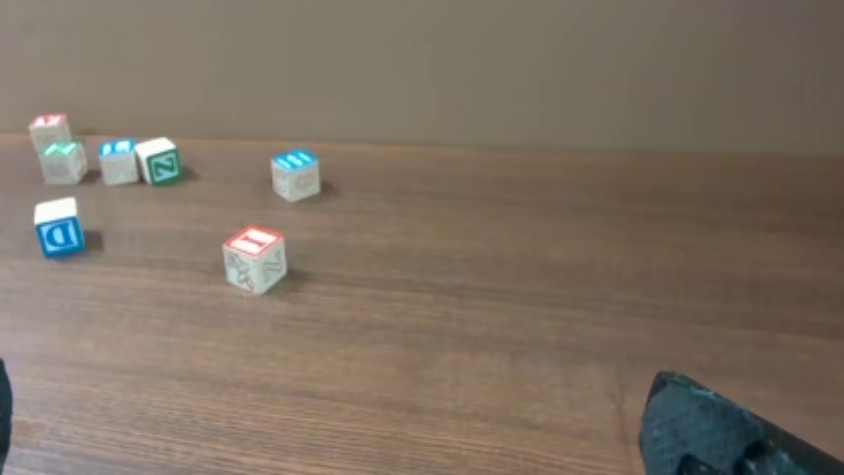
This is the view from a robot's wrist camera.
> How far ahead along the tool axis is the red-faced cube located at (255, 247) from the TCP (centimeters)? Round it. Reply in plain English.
Along the gripper's pointing direction, the red-faced cube located at (255, 247) lies ahead of the fingertips by 29 cm.
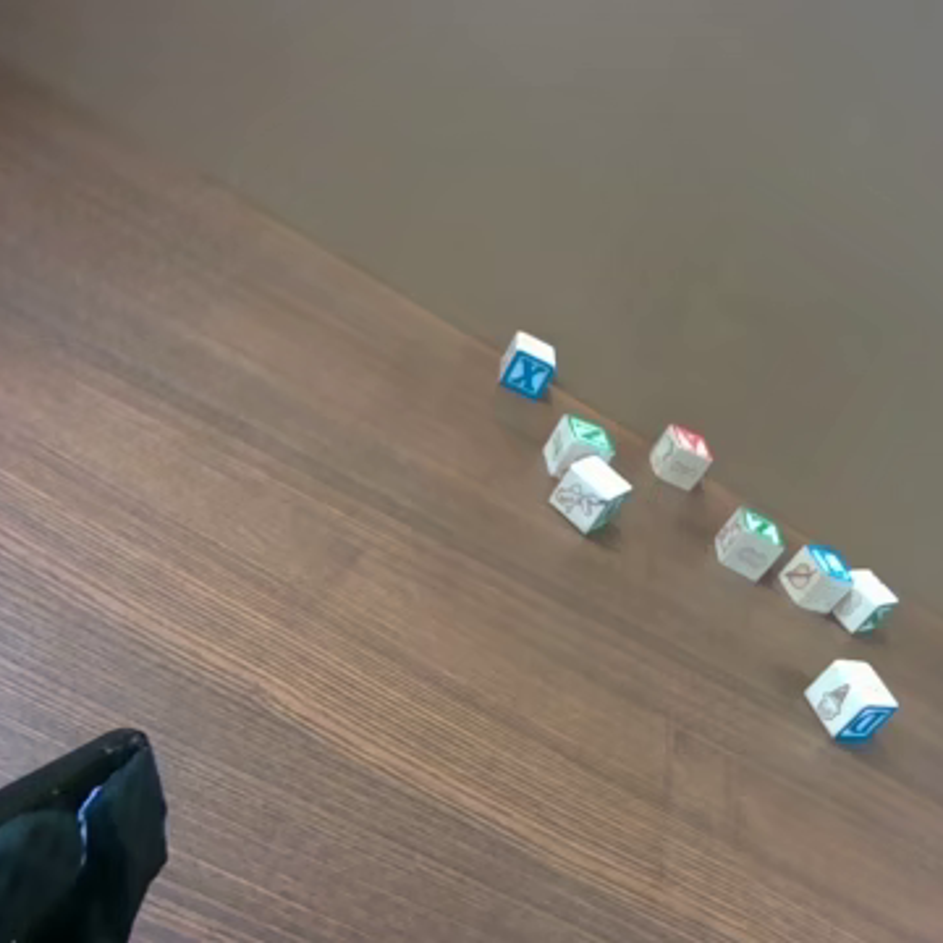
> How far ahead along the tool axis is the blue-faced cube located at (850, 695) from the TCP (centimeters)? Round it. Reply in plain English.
Along the gripper's pointing direction, the blue-faced cube located at (850, 695) lies ahead of the fingertips by 28 cm.
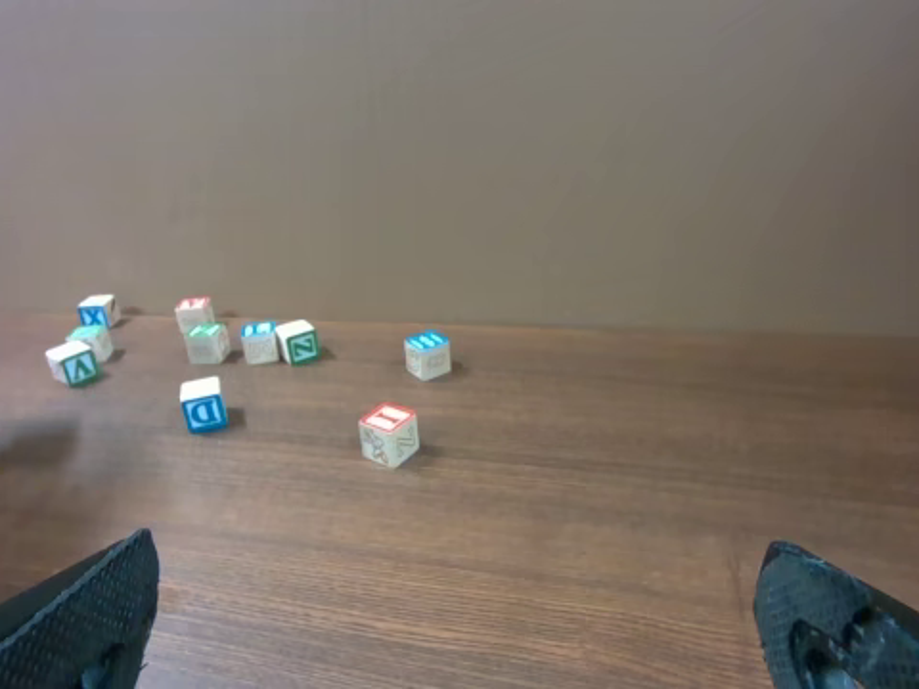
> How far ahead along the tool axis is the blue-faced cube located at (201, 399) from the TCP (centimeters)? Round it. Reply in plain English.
Along the gripper's pointing direction, the blue-faced cube located at (201, 399) lies ahead of the fingertips by 34 cm.
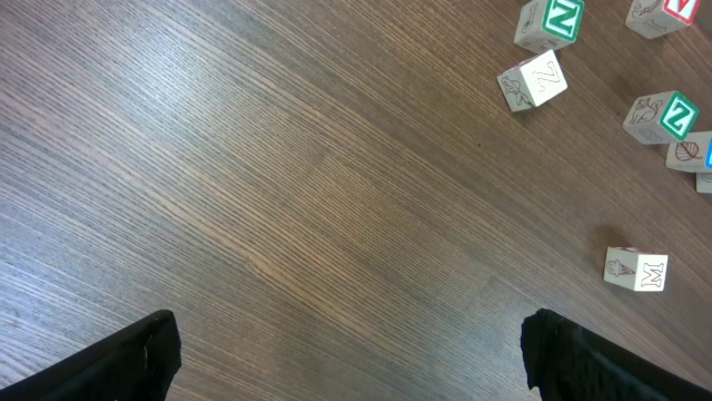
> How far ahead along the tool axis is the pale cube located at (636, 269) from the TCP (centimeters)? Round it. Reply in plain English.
Along the gripper's pointing direction, the pale cube located at (636, 269) lies ahead of the fingertips by 16 cm.
